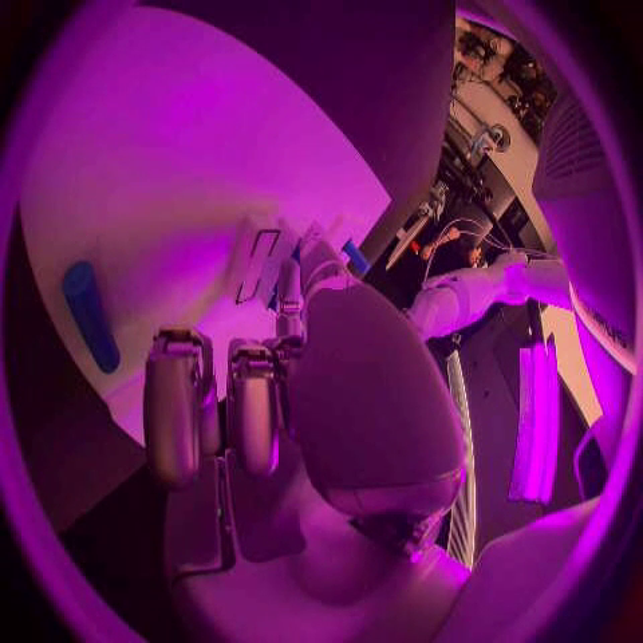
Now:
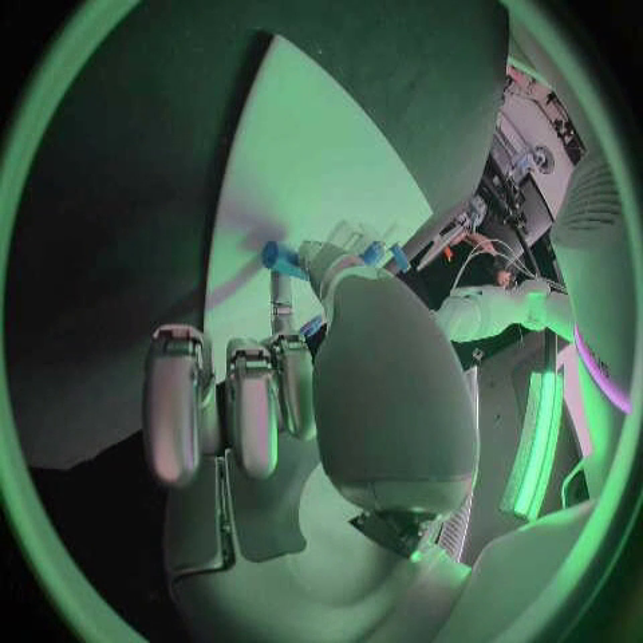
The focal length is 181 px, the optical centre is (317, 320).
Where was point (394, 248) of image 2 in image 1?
[347, 248]
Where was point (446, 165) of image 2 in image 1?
[397, 131]
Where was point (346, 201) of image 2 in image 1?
[237, 188]
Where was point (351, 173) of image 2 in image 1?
[227, 139]
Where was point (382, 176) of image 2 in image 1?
[292, 139]
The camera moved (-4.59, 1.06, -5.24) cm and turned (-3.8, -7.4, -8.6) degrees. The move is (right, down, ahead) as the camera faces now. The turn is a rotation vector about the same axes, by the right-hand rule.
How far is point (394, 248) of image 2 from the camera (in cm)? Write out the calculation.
In image 1: (347, 248)
Lens distortion: too large to triangulate
Depth: about 28.2 cm
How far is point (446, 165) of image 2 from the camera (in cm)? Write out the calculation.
In image 1: (397, 131)
Lens distortion: too large to triangulate
Depth: about 17.2 cm
